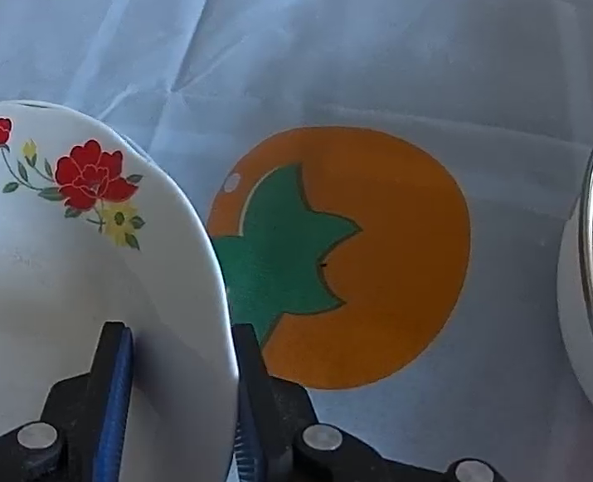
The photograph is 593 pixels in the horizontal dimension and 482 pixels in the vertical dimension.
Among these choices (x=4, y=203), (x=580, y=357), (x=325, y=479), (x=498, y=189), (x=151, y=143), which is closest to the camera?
(x=325, y=479)

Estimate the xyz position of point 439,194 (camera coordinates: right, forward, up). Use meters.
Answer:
(0.049, 0.169, 0.015)

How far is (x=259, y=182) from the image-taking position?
0.582ft

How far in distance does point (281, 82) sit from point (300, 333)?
0.10m

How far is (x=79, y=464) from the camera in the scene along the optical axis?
71 millimetres

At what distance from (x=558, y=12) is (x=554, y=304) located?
12.7cm

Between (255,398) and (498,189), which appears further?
(498,189)

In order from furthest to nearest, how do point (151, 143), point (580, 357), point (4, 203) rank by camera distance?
point (151, 143) > point (4, 203) > point (580, 357)

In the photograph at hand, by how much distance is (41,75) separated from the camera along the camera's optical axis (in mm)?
210

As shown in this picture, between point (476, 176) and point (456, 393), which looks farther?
point (476, 176)

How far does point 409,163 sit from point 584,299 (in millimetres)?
83

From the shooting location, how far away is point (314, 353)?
156 millimetres

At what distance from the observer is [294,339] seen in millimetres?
158

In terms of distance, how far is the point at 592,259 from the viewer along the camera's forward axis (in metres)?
0.11

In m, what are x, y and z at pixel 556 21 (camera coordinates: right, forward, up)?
(0.119, 0.187, 0.089)

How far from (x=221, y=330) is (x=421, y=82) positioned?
0.422 ft

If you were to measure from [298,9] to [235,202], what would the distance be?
3.63 inches

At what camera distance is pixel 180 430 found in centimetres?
10.4

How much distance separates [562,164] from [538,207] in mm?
21

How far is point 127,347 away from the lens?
108 millimetres

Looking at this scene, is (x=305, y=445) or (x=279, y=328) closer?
(x=305, y=445)

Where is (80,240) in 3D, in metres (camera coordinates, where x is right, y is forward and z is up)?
(-0.060, 0.134, 0.000)

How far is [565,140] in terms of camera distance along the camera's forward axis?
17.0cm
